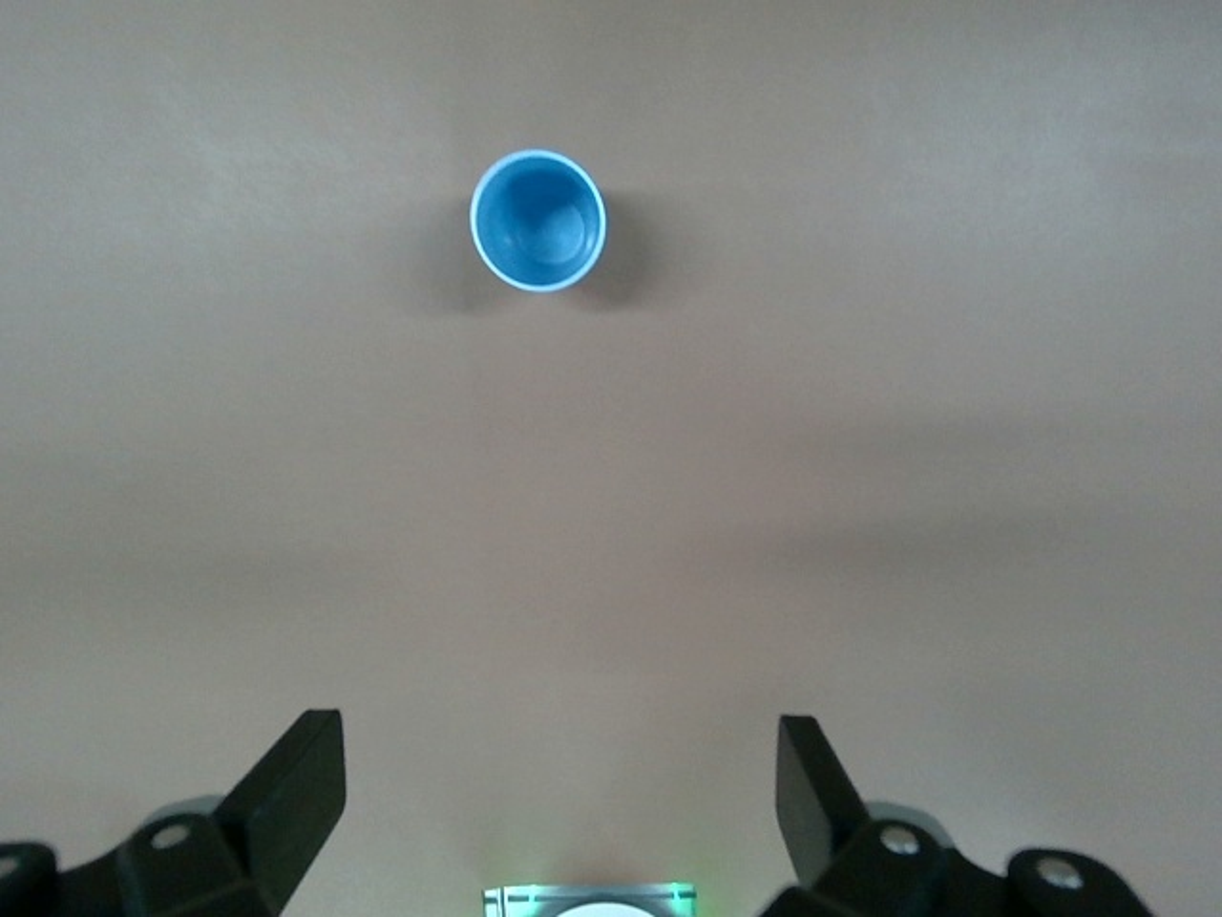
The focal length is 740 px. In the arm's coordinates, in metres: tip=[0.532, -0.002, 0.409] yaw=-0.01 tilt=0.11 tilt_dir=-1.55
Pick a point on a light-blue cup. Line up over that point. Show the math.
Light-blue cup: at (537, 205)
Spot straight below the gripper: (594, 416)
Error right in the picture ≈ -0.037 m
Error up in the picture ≈ 0.154 m
Picture right, in the arm's axes = (cos(yaw), sin(yaw)) = (cos(-0.01), sin(-0.01)) = (1.000, -0.010)
Picture up, in the arm's axes = (-sin(yaw), cos(yaw)) = (0.010, 1.000)
Move = error right × picture right + error up × picture up = -0.037 × (1.000, -0.010) + 0.154 × (0.010, 1.000) = (-0.035, 0.154) m
Goal = tip + move = (0.532, -0.002) + (-0.035, 0.154) = (0.497, 0.152) m
Distance to move = √((-0.035)² + 0.154²) = 0.158 m
Lined up before moving (within 0.02 m)? 0.158 ≥ 0.02, so no
